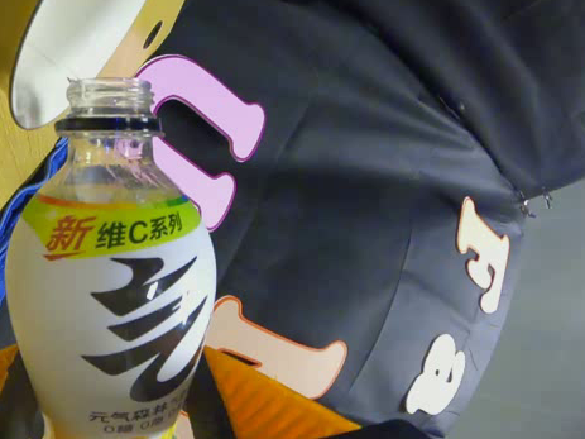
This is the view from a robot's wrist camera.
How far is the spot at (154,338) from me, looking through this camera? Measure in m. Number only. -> 0.088
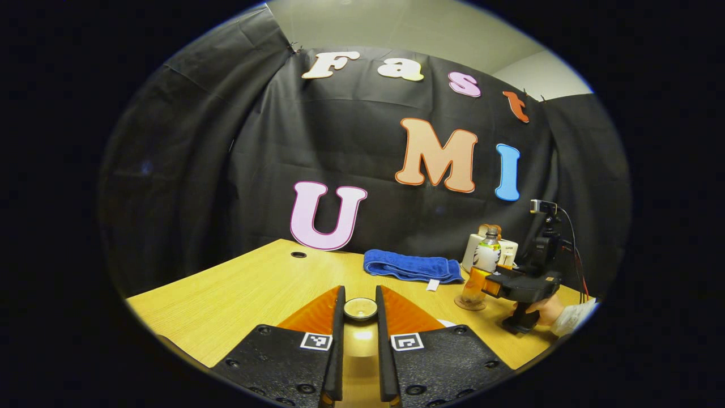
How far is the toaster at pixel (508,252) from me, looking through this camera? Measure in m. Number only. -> 0.411
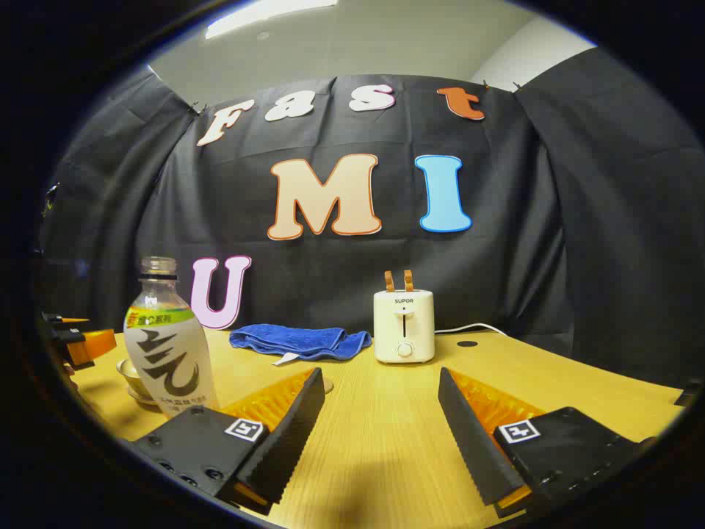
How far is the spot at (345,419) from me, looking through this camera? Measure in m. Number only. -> 0.226
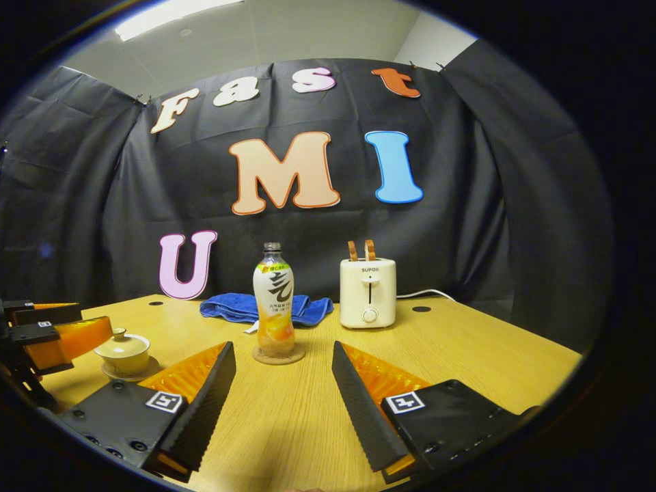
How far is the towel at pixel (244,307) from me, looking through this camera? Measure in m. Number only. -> 0.514
